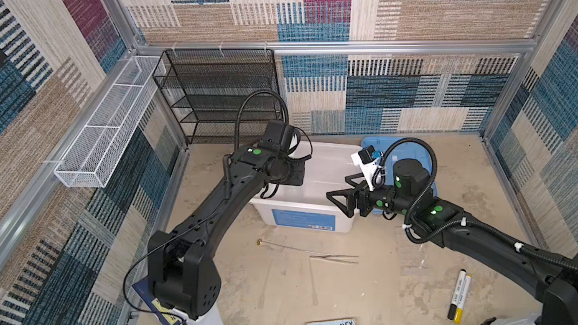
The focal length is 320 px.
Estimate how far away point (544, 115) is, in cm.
96.2
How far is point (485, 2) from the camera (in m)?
0.899
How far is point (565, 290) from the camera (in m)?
0.424
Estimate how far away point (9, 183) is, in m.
0.572
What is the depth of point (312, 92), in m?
1.135
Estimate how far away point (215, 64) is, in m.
1.024
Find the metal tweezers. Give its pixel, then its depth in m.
(328, 256), 0.919 m
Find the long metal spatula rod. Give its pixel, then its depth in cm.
(260, 242), 94.8 cm
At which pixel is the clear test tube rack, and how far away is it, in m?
(413, 262), 0.894 m
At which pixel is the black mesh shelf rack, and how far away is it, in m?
(222, 96), 1.123 m
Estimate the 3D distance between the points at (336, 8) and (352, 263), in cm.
72.8
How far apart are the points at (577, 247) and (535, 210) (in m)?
0.186
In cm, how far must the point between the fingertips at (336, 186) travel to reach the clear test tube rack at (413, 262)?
33.7
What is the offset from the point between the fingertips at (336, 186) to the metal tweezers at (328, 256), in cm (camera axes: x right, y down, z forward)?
-1.8, 21.2, 14.6
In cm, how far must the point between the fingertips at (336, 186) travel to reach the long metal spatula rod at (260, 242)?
33.3
